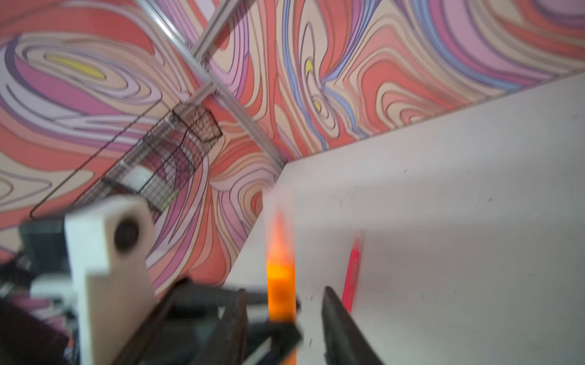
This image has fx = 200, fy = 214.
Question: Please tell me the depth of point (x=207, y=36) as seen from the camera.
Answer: 57.9 cm

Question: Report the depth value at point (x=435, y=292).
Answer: 26.8 cm

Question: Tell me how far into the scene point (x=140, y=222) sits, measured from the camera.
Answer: 12.7 cm

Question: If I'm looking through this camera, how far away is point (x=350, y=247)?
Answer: 39.0 cm

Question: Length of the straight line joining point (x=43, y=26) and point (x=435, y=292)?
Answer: 87.3 cm

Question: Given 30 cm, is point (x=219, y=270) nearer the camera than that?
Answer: no

